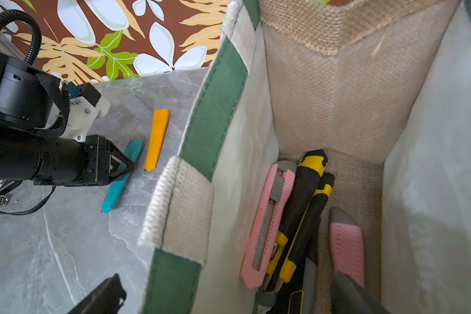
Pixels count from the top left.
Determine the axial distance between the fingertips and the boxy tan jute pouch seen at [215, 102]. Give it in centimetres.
Roughly 8.0 centimetres ahead of the tips.

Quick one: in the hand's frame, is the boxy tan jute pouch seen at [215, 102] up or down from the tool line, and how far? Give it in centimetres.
Move 5.6 centimetres up.

